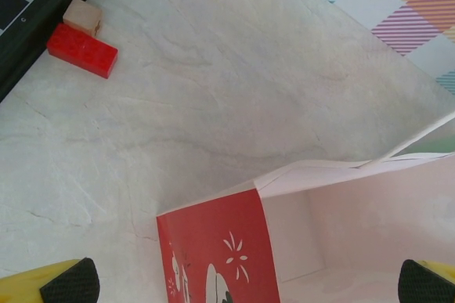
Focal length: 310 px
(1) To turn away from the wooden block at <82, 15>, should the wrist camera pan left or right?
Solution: right
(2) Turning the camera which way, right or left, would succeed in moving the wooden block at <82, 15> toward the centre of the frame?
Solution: left
